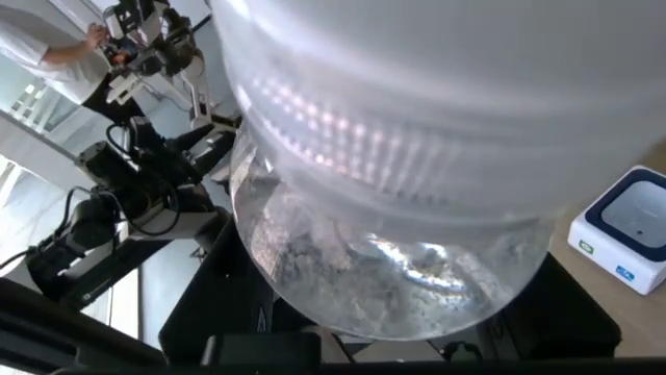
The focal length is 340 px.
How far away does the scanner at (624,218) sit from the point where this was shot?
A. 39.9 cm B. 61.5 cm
A.
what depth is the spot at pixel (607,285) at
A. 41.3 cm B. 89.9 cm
A.
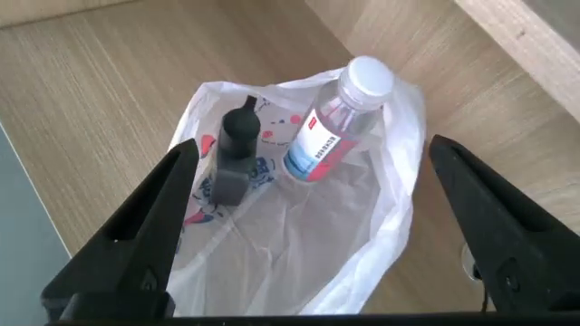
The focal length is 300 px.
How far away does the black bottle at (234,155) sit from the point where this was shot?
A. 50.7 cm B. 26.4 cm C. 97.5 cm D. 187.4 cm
B.
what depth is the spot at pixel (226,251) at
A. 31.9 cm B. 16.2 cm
A.
